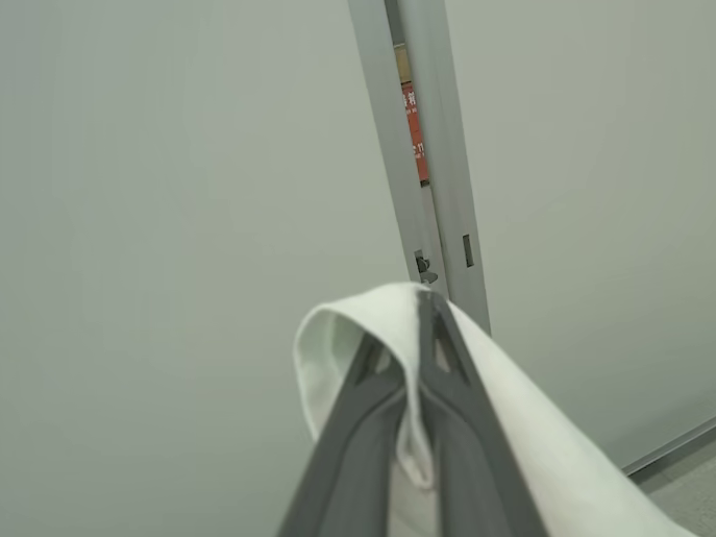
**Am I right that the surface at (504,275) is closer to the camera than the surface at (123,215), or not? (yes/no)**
no

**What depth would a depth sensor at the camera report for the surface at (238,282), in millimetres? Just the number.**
440

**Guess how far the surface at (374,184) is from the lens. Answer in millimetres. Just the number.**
448

